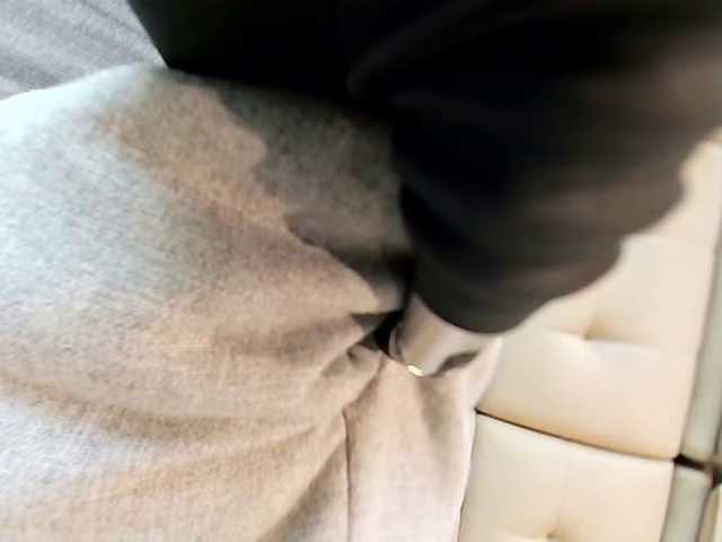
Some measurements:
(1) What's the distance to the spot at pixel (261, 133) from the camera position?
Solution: From the lens, the spot at pixel (261, 133) is about 7.3 centimeters away.
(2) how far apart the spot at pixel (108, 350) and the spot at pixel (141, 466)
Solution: The 3D distance between the spot at pixel (108, 350) and the spot at pixel (141, 466) comes to 2.4 centimeters.
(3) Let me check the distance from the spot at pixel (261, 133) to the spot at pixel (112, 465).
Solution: Straight-line distance, the spot at pixel (261, 133) to the spot at pixel (112, 465): 7.2 centimeters.
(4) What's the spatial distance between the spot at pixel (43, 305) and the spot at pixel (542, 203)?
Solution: The spot at pixel (542, 203) lies at a distance from the spot at pixel (43, 305) of about 9.0 centimeters.
